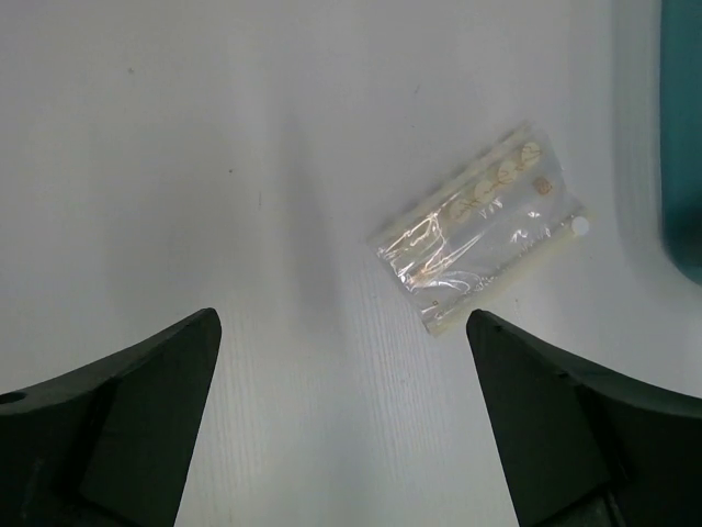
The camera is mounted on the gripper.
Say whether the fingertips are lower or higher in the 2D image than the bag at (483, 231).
lower
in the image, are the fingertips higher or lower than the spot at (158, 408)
higher
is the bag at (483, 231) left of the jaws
no
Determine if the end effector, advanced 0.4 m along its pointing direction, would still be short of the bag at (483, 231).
no
